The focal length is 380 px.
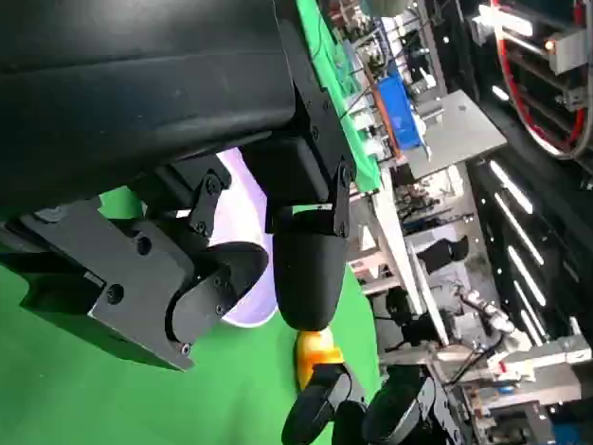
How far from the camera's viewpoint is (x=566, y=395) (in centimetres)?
512.2

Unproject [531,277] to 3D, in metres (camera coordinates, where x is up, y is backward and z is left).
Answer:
(-0.831, -5.456, -3.507)

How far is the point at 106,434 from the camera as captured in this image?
7.39 inches

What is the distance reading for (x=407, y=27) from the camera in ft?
18.34

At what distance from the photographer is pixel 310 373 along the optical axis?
392mm

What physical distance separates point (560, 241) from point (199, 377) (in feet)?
20.46

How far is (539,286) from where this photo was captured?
5404mm

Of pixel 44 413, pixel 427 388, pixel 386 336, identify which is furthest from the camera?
pixel 386 336

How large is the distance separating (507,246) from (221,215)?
6233 millimetres

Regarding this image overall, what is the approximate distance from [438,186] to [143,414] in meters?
5.92

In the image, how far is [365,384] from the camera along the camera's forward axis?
0.62m

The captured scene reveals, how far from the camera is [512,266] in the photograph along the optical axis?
5.58 m

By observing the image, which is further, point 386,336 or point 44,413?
point 386,336

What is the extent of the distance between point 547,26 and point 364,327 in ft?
17.99

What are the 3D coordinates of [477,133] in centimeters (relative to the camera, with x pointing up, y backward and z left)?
(35.5, -146.9, -72.3)

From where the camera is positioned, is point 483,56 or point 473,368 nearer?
point 473,368

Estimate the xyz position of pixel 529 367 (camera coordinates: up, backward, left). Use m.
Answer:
(-0.951, -2.375, -1.513)

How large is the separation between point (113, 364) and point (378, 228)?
118.6 cm

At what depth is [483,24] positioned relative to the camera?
5.57 m

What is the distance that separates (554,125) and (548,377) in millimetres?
3685

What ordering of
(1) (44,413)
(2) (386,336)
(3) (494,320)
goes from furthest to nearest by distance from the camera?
1. (2) (386,336)
2. (3) (494,320)
3. (1) (44,413)

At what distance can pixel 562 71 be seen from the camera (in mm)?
4158

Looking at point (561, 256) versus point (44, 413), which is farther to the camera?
point (561, 256)
